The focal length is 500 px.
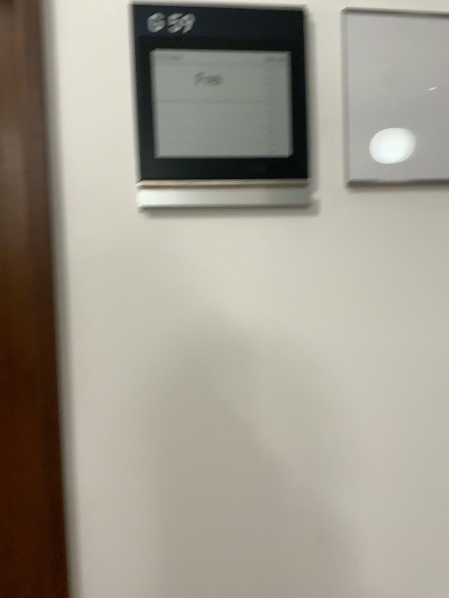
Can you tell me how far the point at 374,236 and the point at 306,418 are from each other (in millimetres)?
250

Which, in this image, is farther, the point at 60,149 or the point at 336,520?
the point at 336,520

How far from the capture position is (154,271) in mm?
607

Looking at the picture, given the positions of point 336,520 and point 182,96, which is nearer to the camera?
point 182,96

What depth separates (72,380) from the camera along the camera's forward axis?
0.60 meters

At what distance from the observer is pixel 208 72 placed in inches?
23.3

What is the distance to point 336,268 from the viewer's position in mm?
638

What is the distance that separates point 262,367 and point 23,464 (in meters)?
0.50

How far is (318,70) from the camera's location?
2.03ft

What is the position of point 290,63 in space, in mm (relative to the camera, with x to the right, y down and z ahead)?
(80, -278, 604)

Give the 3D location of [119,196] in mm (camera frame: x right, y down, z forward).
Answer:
(-125, -115, 598)

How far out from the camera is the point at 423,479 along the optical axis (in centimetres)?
67

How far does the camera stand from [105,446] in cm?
61

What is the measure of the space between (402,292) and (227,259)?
235 mm

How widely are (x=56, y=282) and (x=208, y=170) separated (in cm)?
22

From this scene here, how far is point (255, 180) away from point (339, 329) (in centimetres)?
22

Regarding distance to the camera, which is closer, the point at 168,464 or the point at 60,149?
the point at 60,149

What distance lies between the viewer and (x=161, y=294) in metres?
0.61

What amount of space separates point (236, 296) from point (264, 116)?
0.73ft

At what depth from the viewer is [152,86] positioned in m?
0.59

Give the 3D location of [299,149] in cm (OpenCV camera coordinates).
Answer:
(9, -18, 62)
